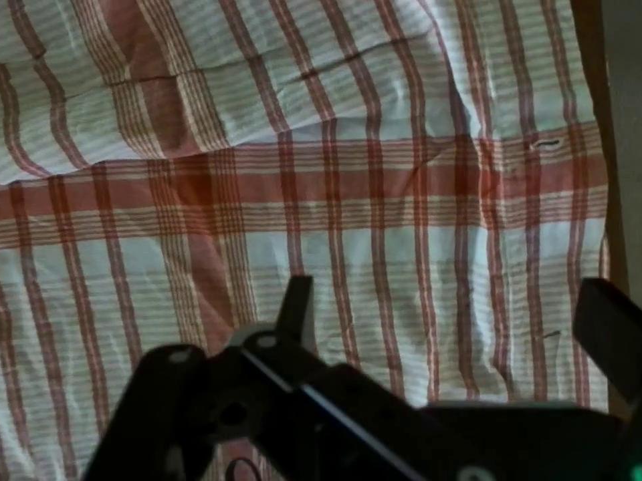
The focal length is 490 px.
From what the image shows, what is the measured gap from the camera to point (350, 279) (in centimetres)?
32.9

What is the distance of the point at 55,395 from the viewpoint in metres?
0.357

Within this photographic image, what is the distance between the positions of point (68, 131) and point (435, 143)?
220 mm

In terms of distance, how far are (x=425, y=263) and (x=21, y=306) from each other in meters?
0.276

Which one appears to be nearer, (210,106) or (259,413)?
(259,413)

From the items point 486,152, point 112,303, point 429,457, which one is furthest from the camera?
point 112,303

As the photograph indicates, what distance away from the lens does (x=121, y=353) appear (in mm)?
350

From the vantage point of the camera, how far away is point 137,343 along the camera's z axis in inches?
13.70

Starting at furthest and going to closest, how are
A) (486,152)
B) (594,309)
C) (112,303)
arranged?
(112,303) > (486,152) > (594,309)

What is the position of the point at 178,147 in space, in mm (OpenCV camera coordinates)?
(-86, -57, 304)

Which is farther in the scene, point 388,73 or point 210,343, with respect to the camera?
point 210,343

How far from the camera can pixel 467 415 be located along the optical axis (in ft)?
0.301

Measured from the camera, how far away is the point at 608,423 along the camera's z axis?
0.088 metres

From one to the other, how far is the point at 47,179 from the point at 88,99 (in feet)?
0.203

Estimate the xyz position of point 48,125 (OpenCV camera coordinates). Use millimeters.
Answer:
(-161, -68, 302)

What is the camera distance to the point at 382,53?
294mm

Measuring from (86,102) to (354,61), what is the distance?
16.6 centimetres

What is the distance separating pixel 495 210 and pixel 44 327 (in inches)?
12.29

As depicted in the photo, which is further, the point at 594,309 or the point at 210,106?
the point at 210,106

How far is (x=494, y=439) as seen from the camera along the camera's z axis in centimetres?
8.5

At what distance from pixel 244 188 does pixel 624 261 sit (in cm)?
25.5

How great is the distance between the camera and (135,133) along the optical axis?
300 millimetres

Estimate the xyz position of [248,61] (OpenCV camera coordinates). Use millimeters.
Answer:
(-44, -110, 303)
